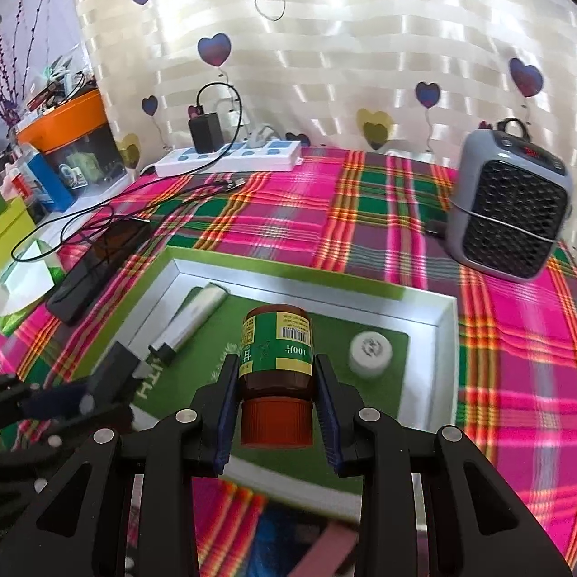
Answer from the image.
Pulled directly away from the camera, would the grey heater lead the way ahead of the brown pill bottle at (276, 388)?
Yes
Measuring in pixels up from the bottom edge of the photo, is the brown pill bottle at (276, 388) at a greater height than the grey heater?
No
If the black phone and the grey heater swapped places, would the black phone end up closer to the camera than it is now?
Yes
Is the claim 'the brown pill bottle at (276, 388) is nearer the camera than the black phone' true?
Yes
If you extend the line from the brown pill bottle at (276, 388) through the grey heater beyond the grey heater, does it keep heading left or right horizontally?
Right
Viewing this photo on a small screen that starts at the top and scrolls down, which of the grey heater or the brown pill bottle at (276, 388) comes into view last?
The brown pill bottle
